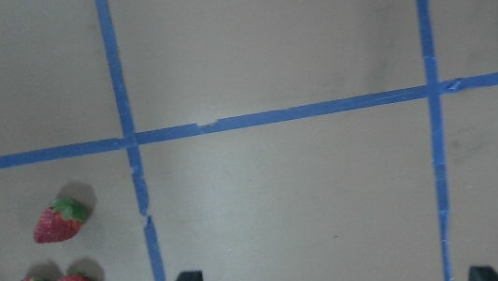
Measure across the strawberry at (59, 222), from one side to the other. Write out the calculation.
True size ≈ 2.9 cm
Edges: (43, 211), (75, 234)
Size in pixels = √((75 - 43)² + (234 - 211)²) = 39 px
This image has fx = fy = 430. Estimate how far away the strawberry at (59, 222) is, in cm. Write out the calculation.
Depth = focal length · true size / size in pixels = 430 · 2.9 / 39 = 32.0 cm
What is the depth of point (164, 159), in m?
0.349
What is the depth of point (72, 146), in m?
0.345
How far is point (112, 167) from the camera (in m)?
0.349
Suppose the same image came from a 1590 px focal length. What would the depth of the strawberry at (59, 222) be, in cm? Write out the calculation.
Depth = focal length · true size / size in pixels = 1590 · 2.9 / 39 = 118.2 cm
